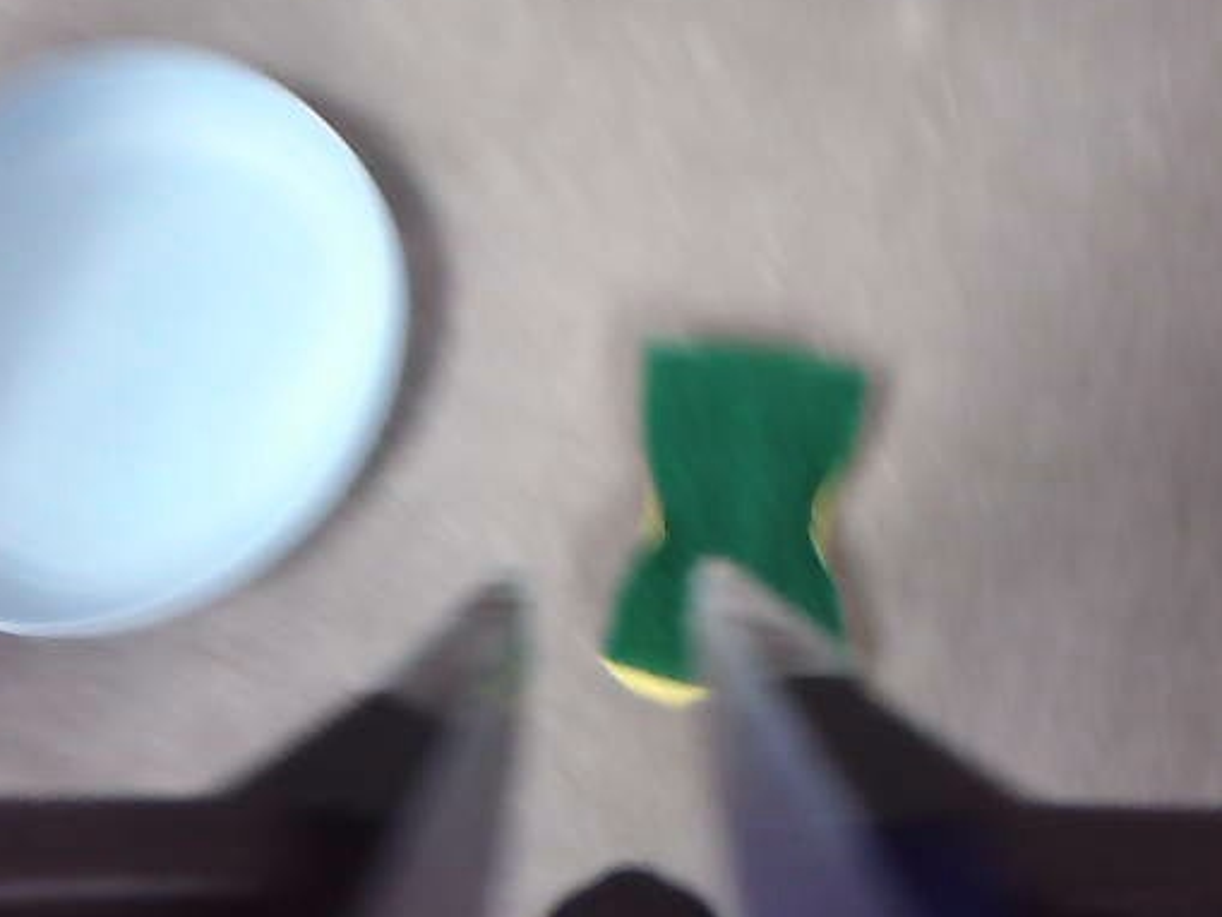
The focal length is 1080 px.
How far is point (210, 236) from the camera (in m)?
0.381
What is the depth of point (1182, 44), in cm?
37.4
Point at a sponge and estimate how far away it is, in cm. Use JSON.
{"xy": [743, 498], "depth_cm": 30.5}
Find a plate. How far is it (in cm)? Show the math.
Location: (106, 330)
Endpoints: (123, 46), (123, 630)
Apparent size = 630 - 46 = 584 px
True size ≈ 20.3 cm
Depth = focal length * true size / apparent size = 1080 * 20.3 / 584 = 37.5 cm
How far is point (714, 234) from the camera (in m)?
0.370
